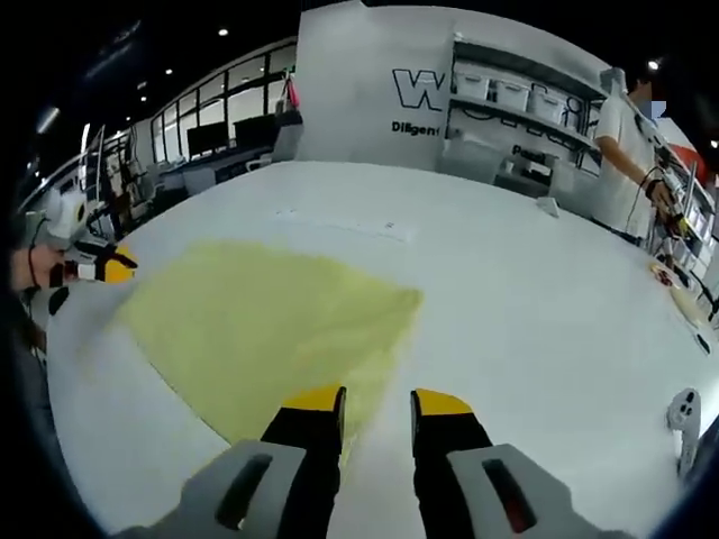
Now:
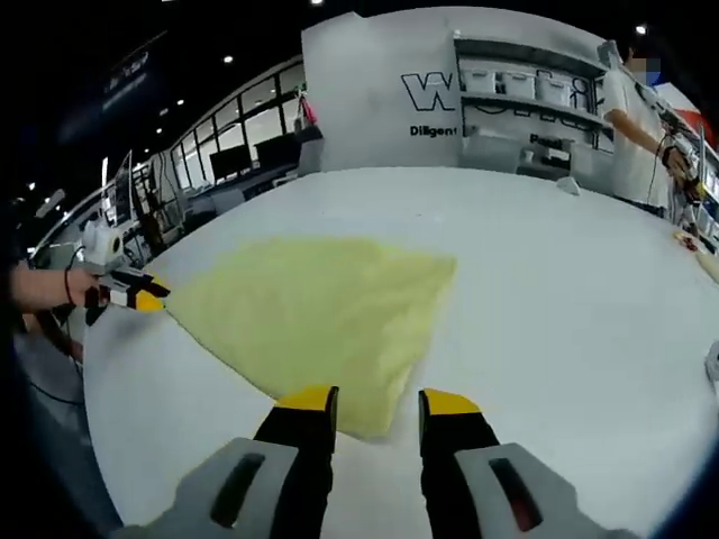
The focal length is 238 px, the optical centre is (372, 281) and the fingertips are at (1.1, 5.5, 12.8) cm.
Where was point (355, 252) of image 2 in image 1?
[315, 270]
